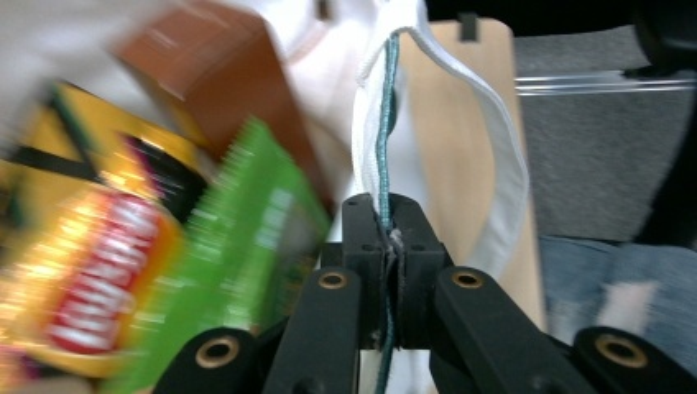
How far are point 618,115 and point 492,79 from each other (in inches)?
44.56

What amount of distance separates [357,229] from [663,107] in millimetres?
1523

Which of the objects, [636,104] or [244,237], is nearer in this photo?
[244,237]

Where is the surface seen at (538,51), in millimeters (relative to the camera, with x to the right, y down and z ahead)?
(731, -561, 1362)

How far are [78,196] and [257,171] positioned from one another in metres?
0.073

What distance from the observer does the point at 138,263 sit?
14.6 centimetres

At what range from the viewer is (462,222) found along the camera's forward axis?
11.12 inches

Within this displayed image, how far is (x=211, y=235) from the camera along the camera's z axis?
138 mm

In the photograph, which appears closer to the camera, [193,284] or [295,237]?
[193,284]

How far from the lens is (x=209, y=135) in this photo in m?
0.158

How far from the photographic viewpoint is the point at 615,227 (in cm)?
100.3

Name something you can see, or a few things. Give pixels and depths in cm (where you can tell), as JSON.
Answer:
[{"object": "green packet", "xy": [249, 238], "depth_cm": 15.3}, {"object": "white bag handle", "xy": [500, 164]}]

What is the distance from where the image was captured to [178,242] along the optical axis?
0.517ft

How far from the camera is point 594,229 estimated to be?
101.2 cm

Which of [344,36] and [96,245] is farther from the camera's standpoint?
[344,36]

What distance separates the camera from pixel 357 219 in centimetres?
9.5

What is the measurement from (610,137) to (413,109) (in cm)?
112.1

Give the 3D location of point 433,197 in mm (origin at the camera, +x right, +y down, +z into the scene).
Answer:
(71, 0, 299)
